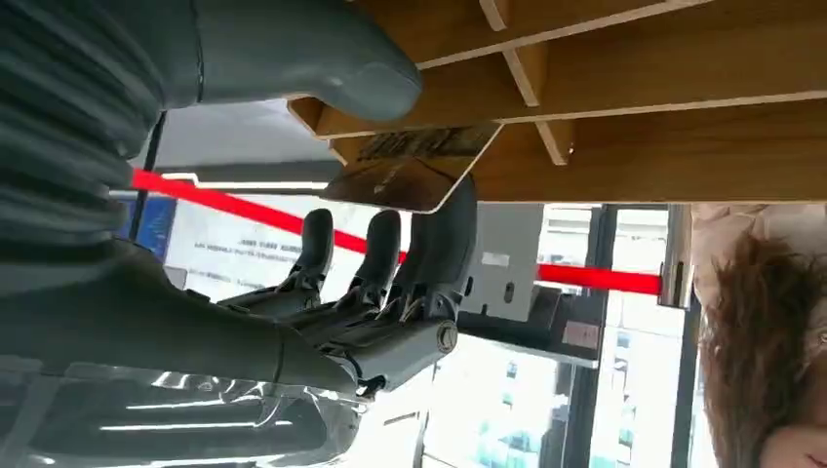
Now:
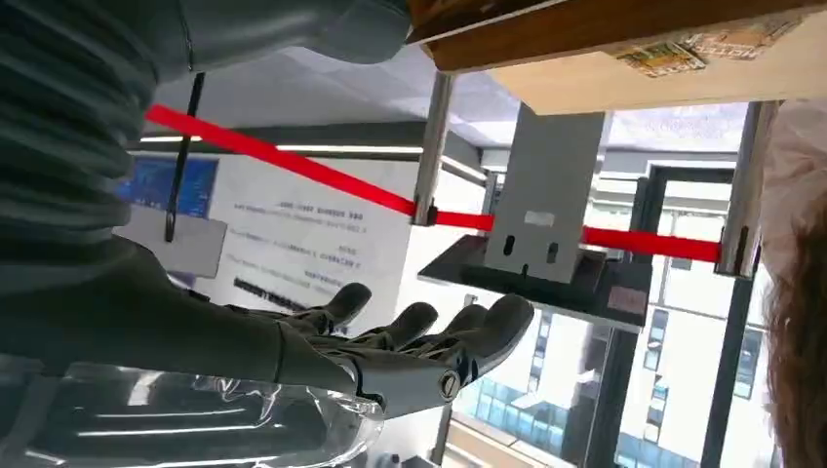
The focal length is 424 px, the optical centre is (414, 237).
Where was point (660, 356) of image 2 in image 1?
[626, 376]
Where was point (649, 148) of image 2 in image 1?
hidden
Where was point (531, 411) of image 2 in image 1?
[505, 440]
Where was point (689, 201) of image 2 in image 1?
[640, 227]
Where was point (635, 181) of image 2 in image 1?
[589, 210]
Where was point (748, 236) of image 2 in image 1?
[683, 271]
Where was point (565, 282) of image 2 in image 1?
[522, 320]
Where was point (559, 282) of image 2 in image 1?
[516, 320]
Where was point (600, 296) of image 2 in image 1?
[555, 333]
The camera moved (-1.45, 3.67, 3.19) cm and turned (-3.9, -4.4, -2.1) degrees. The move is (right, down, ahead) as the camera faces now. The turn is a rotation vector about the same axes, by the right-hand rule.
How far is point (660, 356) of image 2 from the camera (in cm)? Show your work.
Match in image 1: (626, 376)
Lens distortion: small
Without the rotation = (626, 376) rotated by (3.9, 4.4, 2.1) degrees = (658, 358)
Disparity in x = 658 - 660 = -2 px, too small to triangulate
Depth by eye ~ 321.9 cm
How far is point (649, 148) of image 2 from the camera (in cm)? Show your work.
Match in image 1: hidden, so can't triangulate
Depth by eye ~ 302.7 cm
